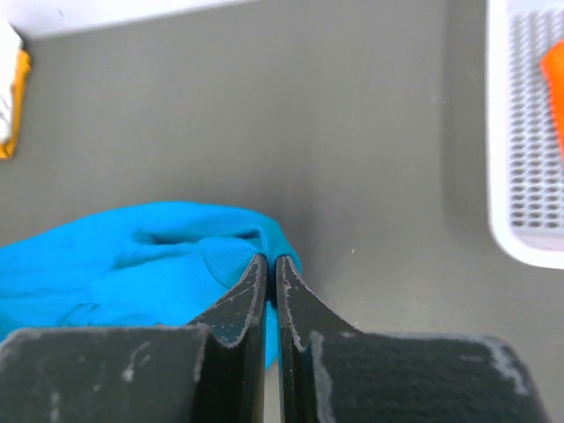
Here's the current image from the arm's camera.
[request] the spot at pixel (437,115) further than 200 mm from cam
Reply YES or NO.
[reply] YES
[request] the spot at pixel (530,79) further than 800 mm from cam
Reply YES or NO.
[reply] NO
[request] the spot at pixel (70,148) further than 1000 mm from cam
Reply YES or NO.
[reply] NO
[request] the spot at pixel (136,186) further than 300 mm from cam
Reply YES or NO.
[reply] YES
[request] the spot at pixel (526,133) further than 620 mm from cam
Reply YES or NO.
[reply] NO
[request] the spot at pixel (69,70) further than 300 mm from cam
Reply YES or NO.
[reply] YES
